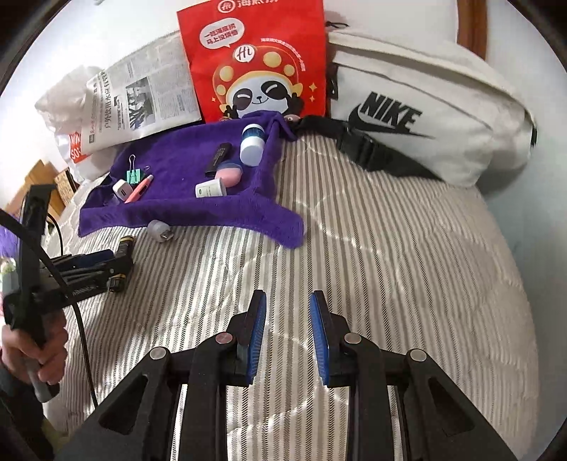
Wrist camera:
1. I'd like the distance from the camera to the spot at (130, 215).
It's 9 in away.
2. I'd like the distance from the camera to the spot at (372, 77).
It's 9 in away.
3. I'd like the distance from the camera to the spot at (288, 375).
It's 6 in away.
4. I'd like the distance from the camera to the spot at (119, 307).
It's 7 in away.
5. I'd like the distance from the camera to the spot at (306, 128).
It's 13 in away.
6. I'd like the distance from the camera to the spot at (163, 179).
It's 12 in away.
